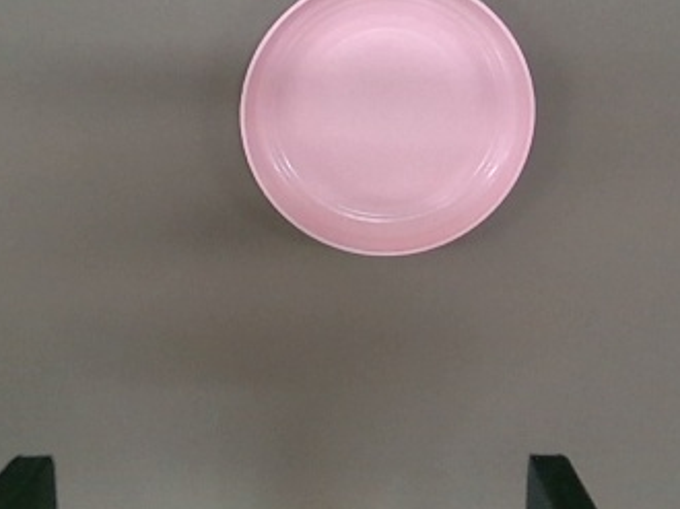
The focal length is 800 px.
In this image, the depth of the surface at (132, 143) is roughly 560 mm.
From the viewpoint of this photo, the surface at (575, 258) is 602 mm away.
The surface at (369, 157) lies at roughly 563 mm from the camera.
